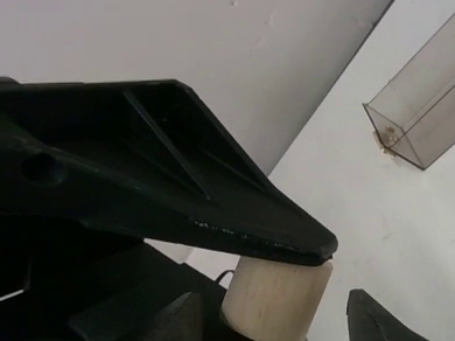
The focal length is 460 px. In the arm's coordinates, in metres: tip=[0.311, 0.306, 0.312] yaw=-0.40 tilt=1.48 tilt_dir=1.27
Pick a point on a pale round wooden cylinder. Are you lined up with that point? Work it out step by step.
Pale round wooden cylinder: at (272, 298)
Going straight down, the gripper lands at: (275, 300)
Error right in the image ≈ 0.006 m
Error up in the image ≈ -0.003 m
Image right, in the arm's axes = (cos(yaw), sin(yaw)) = (cos(-0.40), sin(-0.40)) = (0.921, -0.389)
Image up, in the arm's axes = (-sin(yaw), cos(yaw)) = (0.389, 0.921)
Move = error right × image right + error up × image up = 0.006 × (0.921, -0.389) + (-0.003) × (0.389, 0.921) = (0.004, -0.005) m
Target = tip + move = (0.311, 0.306) + (0.004, -0.005) = (0.315, 0.301) m
Length of the move = √(0.004² + (-0.005)²) = 0.006 m
Lined up (within 0.02 m)? 0.006 < 0.02, so yes
